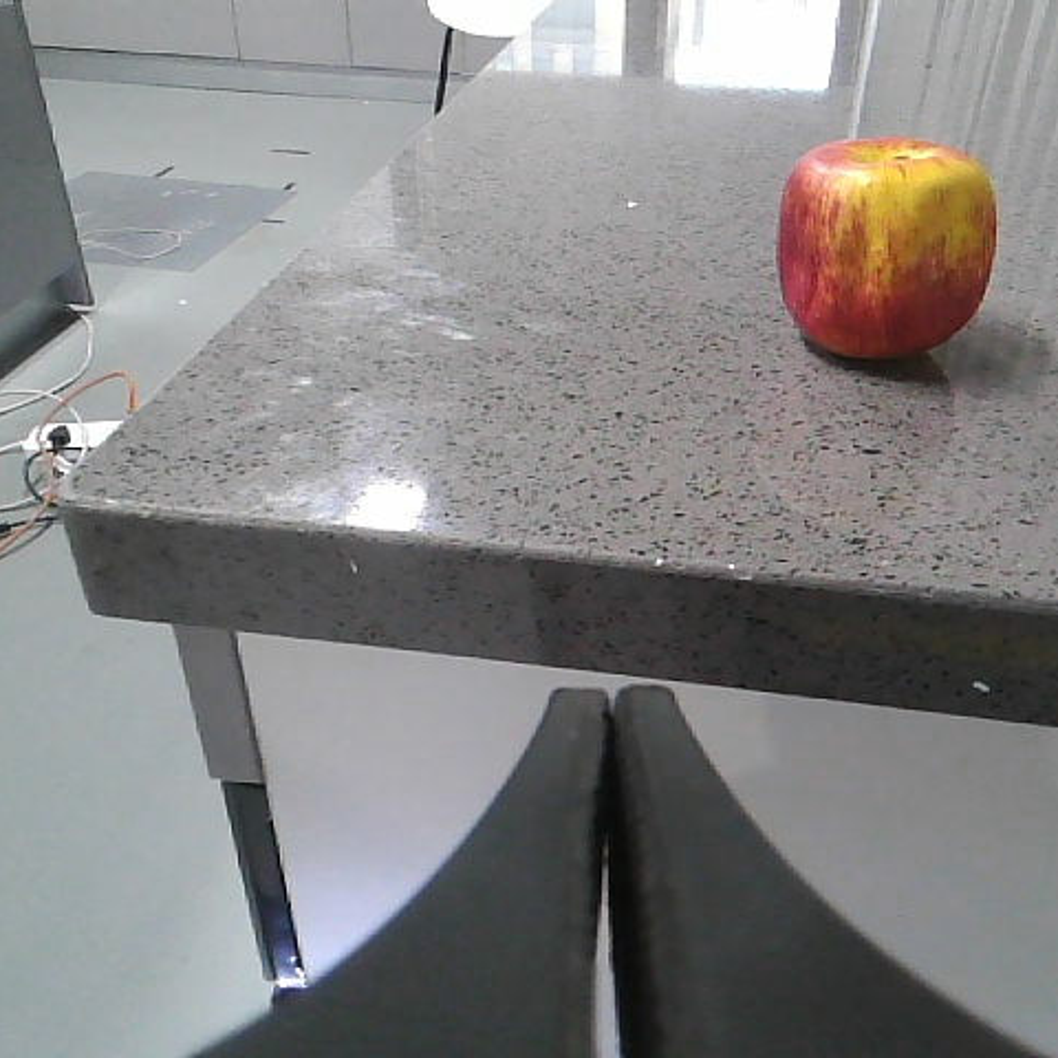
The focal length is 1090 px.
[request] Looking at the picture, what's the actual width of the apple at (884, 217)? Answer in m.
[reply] 0.069
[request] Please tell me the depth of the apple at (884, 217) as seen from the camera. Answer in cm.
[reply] 33.7
